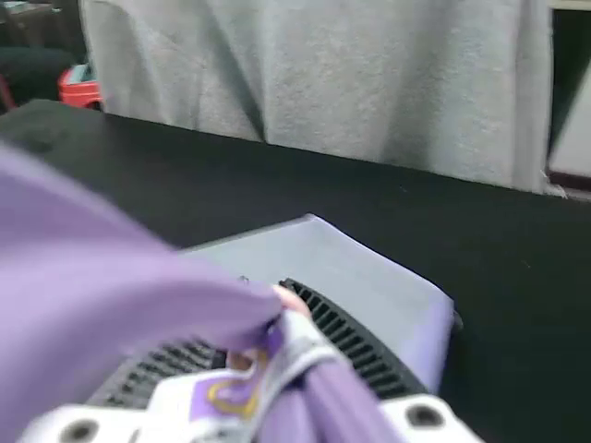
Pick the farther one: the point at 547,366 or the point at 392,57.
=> the point at 392,57
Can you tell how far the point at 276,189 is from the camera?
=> 39.9 centimetres
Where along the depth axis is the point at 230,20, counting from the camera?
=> 44.7 centimetres
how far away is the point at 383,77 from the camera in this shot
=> 41.8 centimetres
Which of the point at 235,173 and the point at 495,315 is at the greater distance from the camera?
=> the point at 235,173
